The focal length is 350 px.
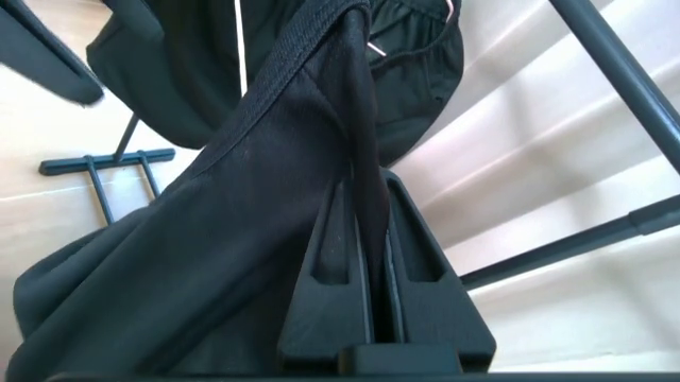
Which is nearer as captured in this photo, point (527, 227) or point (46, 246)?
point (527, 227)

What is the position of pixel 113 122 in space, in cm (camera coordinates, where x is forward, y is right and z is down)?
(123.4, -83.3, -25.7)

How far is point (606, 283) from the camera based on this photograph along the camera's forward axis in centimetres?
51.8

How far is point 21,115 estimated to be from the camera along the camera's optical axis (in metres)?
1.045

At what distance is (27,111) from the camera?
106.0 cm

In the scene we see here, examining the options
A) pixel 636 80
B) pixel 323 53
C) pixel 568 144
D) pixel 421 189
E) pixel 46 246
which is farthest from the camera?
pixel 46 246

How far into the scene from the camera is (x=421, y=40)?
47.6 cm

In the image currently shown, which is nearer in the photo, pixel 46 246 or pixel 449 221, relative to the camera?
pixel 449 221

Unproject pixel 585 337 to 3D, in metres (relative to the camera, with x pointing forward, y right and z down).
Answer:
(0.551, 0.398, 0.237)

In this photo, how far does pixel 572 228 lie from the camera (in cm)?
49.4

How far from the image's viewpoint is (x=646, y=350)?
501 millimetres

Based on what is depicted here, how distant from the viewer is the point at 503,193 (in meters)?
0.553

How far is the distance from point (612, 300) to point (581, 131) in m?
0.267

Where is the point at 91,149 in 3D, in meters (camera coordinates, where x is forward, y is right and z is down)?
(1.135, -0.839, -0.147)

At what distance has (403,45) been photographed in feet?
1.573

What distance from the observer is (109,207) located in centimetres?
108.7

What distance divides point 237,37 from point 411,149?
374 millimetres

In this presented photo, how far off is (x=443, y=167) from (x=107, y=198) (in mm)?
1055

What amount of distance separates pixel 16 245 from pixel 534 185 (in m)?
1.230

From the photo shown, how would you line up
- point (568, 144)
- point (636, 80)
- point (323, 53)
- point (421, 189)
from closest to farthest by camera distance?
point (323, 53) < point (636, 80) < point (568, 144) < point (421, 189)

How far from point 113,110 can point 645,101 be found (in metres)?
1.491

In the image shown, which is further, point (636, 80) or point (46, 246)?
point (46, 246)

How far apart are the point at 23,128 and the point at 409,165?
1173 millimetres
